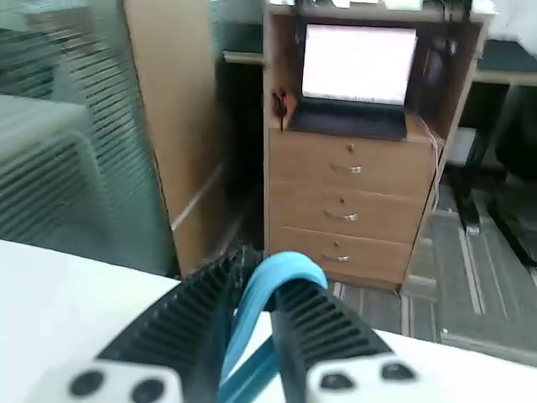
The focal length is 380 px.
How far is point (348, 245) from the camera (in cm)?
140.3
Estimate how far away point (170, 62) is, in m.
1.282
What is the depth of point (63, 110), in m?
0.923
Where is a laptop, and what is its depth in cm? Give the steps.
Location: (357, 66)
Endpoints: (346, 135), (358, 27)
Size in pixels = sqrt((358 - 346)**2 + (135 - 27)**2) = 109 px
Physical size ~ 34.4 cm
Distance = focal length * physical size / size in pixels = 380 * 34.4 / 109 = 119.9 cm
